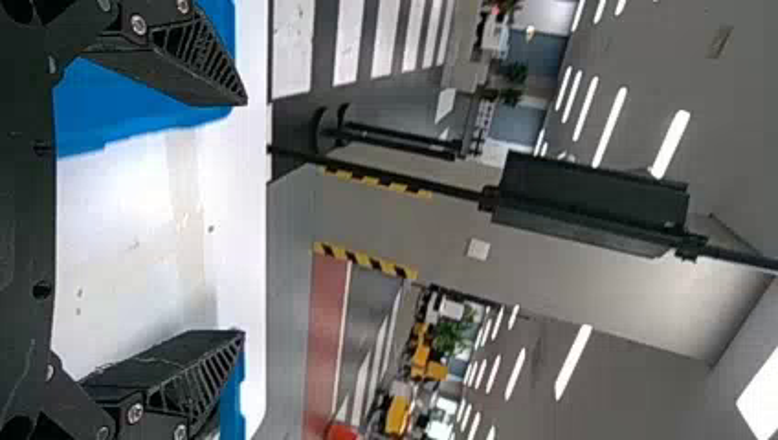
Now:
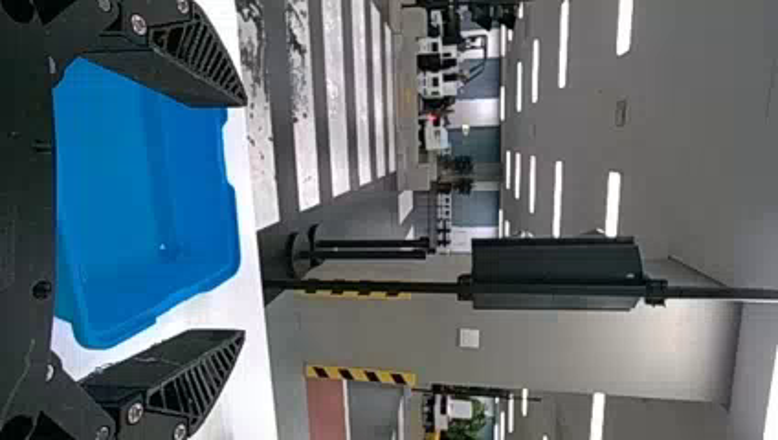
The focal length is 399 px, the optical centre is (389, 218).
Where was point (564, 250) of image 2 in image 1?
[607, 182]
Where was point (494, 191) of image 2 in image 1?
[541, 109]
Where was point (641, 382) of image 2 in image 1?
[636, 326]
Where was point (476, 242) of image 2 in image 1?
[511, 155]
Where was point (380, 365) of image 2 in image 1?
[385, 256]
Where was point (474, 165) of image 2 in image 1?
[527, 77]
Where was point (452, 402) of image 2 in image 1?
[446, 302]
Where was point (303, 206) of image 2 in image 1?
[337, 80]
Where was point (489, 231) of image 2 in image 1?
[524, 150]
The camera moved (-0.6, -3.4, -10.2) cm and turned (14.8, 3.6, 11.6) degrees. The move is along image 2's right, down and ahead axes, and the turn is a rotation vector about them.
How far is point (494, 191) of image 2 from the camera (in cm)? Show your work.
Match in image 1: (541, 109)
Lens distortion: small
Without the rotation = (541, 109) rotated by (-14.8, -3.6, -11.6) degrees = (494, 191)
Disparity in x = 494 − 494 = 0 px, too small to triangulate
Estimated depth ≈ 1239.0 cm
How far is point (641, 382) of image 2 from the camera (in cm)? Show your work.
Match in image 1: (636, 326)
Lens distortion: small
Without the rotation = (636, 326) rotated by (-14.8, -3.6, -11.6) degrees = (651, 385)
Disparity in x = 651 − 641 = 10 px
Pixels from centre = 651 − 389 = 262 px
Depth = (focal length × move right − pixels from centre × move ahead) ÷ disparity = (399 × (-0.6) − 262 × (-10.2)) ÷ 10 = (-239.4 − (-2672.4)) ÷ 10 = 2433 ÷ 10 = 243.3 cm
